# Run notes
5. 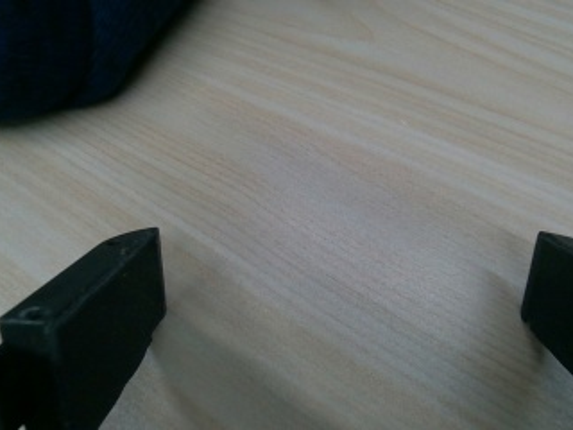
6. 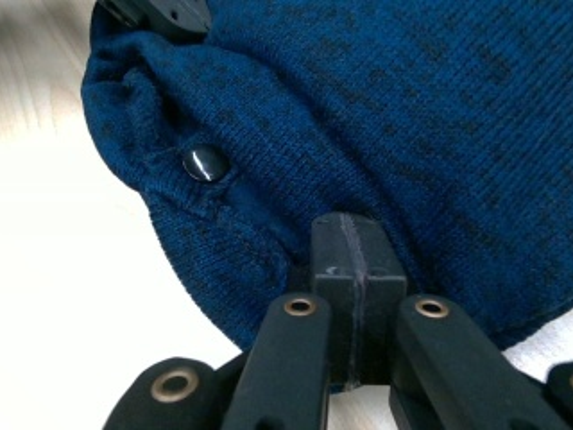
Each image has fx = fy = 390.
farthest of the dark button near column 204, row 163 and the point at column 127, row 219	the point at column 127, row 219
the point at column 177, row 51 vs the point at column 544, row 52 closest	the point at column 544, row 52
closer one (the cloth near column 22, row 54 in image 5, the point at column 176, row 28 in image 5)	the cloth near column 22, row 54 in image 5
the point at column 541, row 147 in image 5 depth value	4.7 inches
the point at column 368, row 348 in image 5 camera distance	3.7 inches
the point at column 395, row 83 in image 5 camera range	5.3 inches
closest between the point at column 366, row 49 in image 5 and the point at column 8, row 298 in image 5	the point at column 8, row 298 in image 5
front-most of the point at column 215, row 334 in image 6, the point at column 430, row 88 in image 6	the point at column 430, row 88 in image 6
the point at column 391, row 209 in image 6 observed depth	3.6 inches
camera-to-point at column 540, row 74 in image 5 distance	5.2 inches
